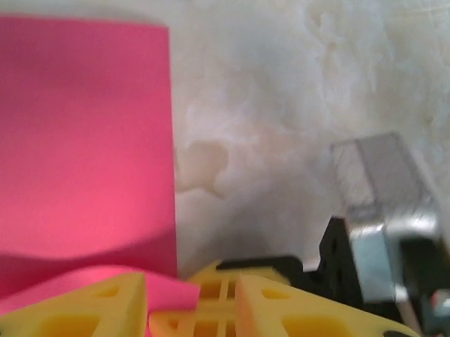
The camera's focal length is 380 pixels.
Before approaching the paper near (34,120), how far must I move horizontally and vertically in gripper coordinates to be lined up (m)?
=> 0.057 m to the left; 0.022 m up
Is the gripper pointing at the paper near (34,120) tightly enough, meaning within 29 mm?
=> No
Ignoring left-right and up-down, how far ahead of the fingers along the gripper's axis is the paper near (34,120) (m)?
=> 0.059 m
